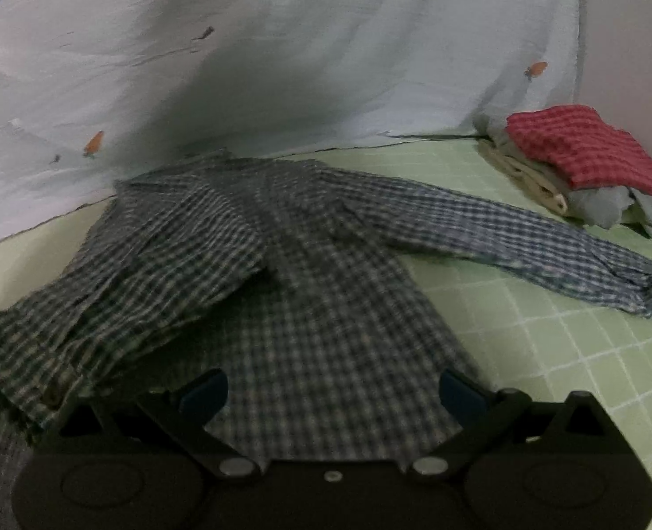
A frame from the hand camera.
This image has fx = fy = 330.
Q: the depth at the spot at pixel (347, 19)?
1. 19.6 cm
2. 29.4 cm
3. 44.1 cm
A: 3
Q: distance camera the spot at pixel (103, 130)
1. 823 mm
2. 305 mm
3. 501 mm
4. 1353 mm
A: 3
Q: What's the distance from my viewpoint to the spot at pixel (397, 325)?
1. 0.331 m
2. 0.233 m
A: 2
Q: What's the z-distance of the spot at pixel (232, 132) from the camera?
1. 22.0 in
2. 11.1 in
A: 1
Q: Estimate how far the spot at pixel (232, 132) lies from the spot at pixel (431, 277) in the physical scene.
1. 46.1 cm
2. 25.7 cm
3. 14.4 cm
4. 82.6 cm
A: 1
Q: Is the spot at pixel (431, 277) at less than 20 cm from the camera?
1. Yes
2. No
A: 2
